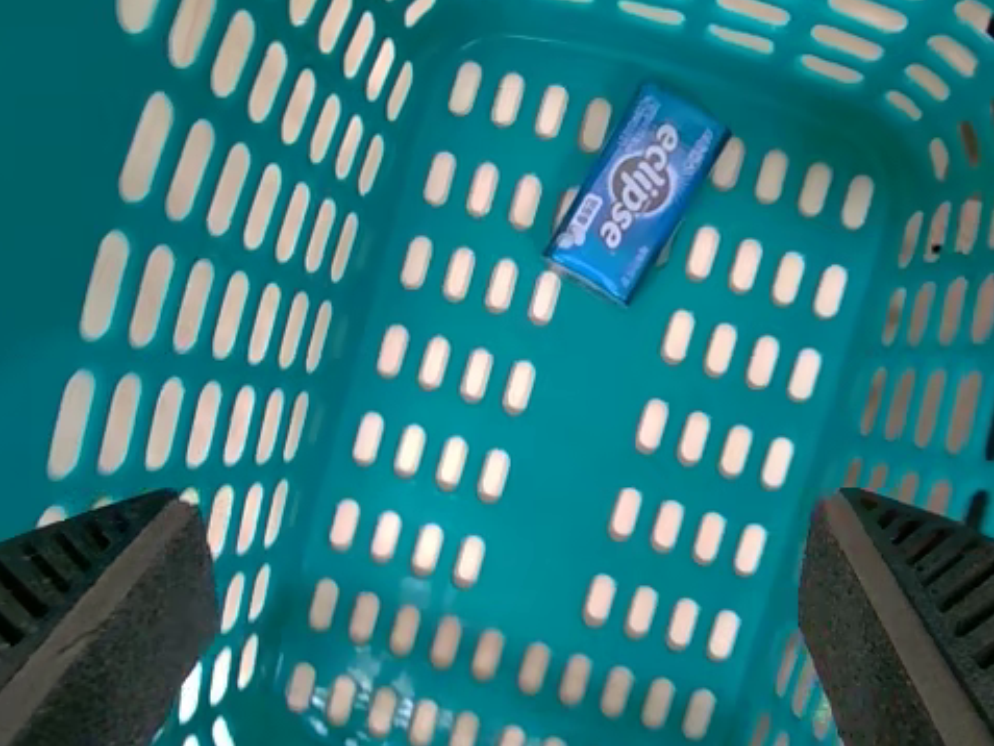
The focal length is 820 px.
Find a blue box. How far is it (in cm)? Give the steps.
Pixel: (659, 153)
Edge pixels: (586, 282), (688, 103)
Size in the image = √((688 − 586)² + (282 − 103)²) = 206 px
Actual size ≈ 7.8 cm
Distance = focal length × actual size / size in the image = 820 × 7.8 / 206 = 31.0 cm
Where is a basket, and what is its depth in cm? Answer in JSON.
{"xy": [234, 203], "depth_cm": 22.8}
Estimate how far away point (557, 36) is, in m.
0.32
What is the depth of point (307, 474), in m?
0.32
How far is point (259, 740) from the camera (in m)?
0.33
